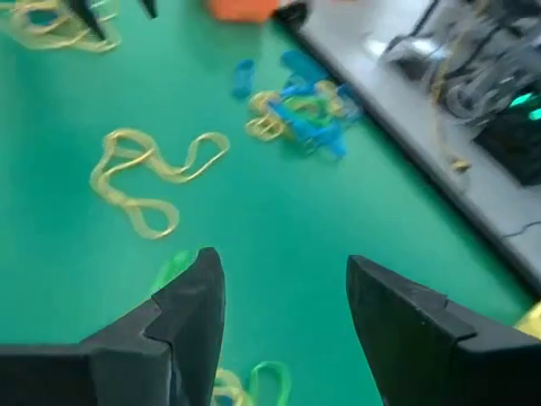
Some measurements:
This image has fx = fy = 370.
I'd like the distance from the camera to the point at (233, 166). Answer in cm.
37.9 centimeters.
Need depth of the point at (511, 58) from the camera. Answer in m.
2.659 meters.
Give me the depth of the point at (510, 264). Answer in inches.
16.8 inches.
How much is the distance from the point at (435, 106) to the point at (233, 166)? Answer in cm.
274.5 centimeters.
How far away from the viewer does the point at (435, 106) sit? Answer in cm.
273.0 centimeters.
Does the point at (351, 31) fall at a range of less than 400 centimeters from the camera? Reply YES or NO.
YES.
